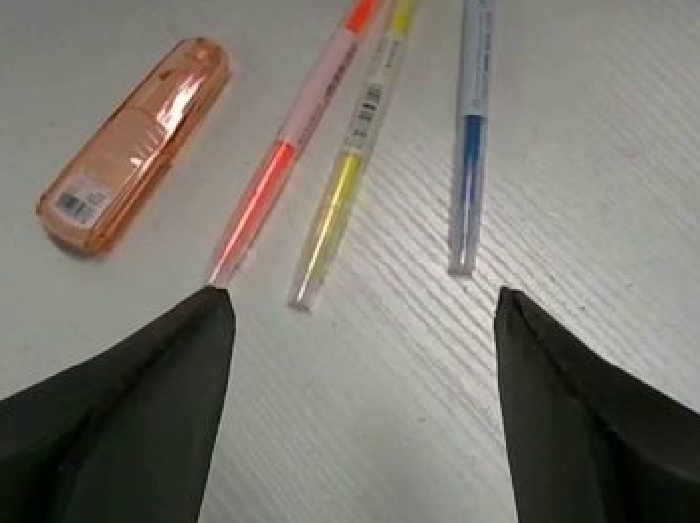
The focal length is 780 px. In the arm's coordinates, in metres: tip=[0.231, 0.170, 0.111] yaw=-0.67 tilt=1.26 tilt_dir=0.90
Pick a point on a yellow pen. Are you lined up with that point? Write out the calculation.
Yellow pen: at (365, 121)
Going straight down, the gripper lands at: (379, 390)
Offset right in the picture ~ -0.005 m
Offset up in the picture ~ 0.089 m
Picture right, in the arm's axes = (cos(yaw), sin(yaw)) = (cos(-0.67), sin(-0.67)) = (0.784, -0.621)
Picture up, in the arm's axes = (-sin(yaw), cos(yaw)) = (0.621, 0.784)
Move = offset right * picture right + offset up * picture up = -0.005 * (0.784, -0.621) + 0.089 * (0.621, 0.784) = (0.051, 0.073) m
New position = tip + move = (0.231, 0.170) + (0.051, 0.073) = (0.282, 0.243) m
Length of the move = sqrt(0.051**2 + 0.073**2) = 0.089 m
Lined up (within 0.02 m)? 0.089 >= 0.02, so no
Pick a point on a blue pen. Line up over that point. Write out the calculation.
Blue pen: at (476, 32)
Going straight down, the gripper lands at: (379, 390)
Offset right in the picture ~ 0.034 m
Offset up in the picture ~ 0.124 m
Picture right, in the arm's axes = (cos(yaw), sin(yaw)) = (cos(-0.67), sin(-0.67)) = (0.784, -0.621)
Picture up, in the arm's axes = (-sin(yaw), cos(yaw)) = (0.621, 0.784)
Move = offset right * picture right + offset up * picture up = 0.034 * (0.784, -0.621) + 0.124 * (0.621, 0.784) = (0.104, 0.076) m
New position = tip + move = (0.231, 0.170) + (0.104, 0.076) = (0.335, 0.246) m
Length of the move = sqrt(0.104**2 + 0.076**2) = 0.129 m
Lined up before moving (within 0.02 m)? 0.129 >= 0.02, so no
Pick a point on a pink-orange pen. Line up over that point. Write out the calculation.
Pink-orange pen: at (326, 76)
Going straight down, the gripper lands at: (379, 390)
Offset right in the picture ~ -0.020 m
Offset up in the picture ~ 0.107 m
Picture right, in the arm's axes = (cos(yaw), sin(yaw)) = (cos(-0.67), sin(-0.67)) = (0.784, -0.621)
Picture up, in the arm's axes = (-sin(yaw), cos(yaw)) = (0.621, 0.784)
Move = offset right * picture right + offset up * picture up = -0.020 * (0.784, -0.621) + 0.107 * (0.621, 0.784) = (0.051, 0.096) m
New position = tip + move = (0.231, 0.170) + (0.051, 0.096) = (0.282, 0.266) m
Length of the move = sqrt(0.051**2 + 0.096**2) = 0.109 m
Lined up before moving (within 0.02 m)? 0.109 >= 0.02, so no
